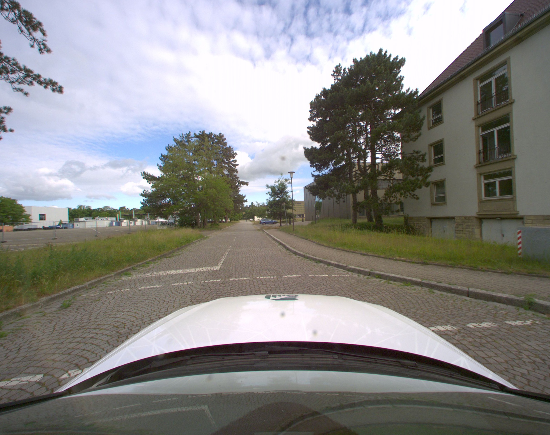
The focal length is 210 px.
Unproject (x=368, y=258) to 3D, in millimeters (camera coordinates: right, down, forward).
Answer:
(3134, 1465, 7178)

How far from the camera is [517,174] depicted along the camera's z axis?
13012mm

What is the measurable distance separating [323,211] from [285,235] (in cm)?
3060

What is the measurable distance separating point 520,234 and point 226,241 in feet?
46.2

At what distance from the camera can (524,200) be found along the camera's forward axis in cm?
1275

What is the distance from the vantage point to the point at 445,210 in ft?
58.6

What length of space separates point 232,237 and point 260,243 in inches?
238

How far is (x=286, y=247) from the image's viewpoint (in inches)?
440

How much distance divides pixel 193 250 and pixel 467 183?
2041 cm

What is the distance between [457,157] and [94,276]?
23.3 metres

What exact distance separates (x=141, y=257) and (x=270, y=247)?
5.97 metres

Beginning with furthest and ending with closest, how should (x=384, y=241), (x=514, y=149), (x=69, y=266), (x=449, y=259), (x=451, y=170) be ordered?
(x=451, y=170)
(x=514, y=149)
(x=384, y=241)
(x=449, y=259)
(x=69, y=266)

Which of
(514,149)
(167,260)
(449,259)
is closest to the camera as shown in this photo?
(449,259)

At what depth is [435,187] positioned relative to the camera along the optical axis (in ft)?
62.1

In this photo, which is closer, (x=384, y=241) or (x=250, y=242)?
(x=384, y=241)

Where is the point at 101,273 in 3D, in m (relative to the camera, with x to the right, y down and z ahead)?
(-5.19, 1.64, 6.02)

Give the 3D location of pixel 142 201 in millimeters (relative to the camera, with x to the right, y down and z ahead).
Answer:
(-24323, -2528, 36668)

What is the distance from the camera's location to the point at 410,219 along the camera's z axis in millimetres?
21640

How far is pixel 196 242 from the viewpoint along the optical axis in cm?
1604

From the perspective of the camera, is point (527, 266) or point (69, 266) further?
point (69, 266)

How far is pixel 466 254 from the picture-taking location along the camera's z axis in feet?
20.0

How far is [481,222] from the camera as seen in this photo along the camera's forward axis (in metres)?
15.4

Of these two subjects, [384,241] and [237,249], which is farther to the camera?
[237,249]
